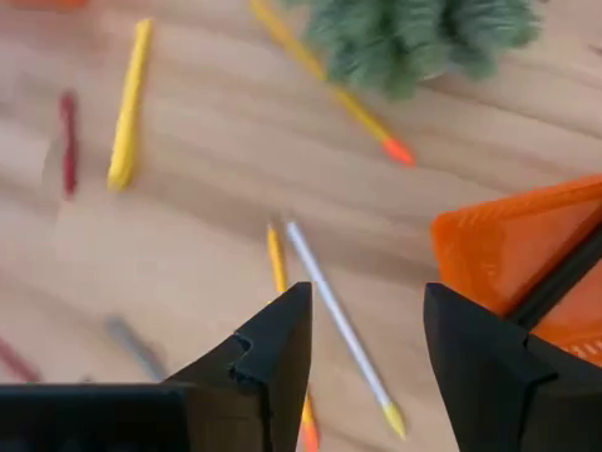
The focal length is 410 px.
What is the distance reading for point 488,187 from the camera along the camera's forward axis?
0.264 meters

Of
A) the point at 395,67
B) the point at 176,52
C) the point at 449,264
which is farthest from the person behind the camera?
the point at 176,52

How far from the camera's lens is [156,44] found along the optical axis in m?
0.338

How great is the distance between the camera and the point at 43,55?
1.222 feet

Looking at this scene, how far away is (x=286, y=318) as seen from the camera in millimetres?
82

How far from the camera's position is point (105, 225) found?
0.357 metres

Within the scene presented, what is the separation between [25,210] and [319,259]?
27.4cm

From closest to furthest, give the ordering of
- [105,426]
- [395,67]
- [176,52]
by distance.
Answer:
[105,426], [395,67], [176,52]

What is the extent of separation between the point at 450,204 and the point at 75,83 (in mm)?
326

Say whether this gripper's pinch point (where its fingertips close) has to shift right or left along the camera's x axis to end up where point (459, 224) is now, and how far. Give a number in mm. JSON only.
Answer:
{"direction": "right", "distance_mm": 78}

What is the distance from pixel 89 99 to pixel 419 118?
275mm

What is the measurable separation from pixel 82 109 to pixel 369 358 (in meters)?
0.313

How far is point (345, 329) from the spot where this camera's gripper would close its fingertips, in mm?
193

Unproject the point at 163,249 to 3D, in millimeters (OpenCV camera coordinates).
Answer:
(-110, 19, 340)

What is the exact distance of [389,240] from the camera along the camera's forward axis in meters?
0.284

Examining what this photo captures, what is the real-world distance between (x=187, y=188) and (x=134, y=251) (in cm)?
7.1

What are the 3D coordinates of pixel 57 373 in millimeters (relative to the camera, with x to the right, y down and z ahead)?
(-215, 131, 377)

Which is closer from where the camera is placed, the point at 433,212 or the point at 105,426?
the point at 105,426

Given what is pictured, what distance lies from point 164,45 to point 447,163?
241 millimetres

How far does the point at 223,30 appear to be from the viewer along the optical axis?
1.049ft

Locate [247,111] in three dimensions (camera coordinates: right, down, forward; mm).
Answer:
(-40, -87, 315)

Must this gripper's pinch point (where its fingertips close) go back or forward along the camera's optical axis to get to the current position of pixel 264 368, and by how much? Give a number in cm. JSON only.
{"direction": "back", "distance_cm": 4.5}

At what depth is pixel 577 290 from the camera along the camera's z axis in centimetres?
24.7

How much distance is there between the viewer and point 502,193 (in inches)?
10.29

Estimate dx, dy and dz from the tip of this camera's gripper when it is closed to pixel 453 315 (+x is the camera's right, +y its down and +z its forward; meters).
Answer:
(0.013, 0.000, -0.024)

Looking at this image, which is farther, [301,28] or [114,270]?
[114,270]
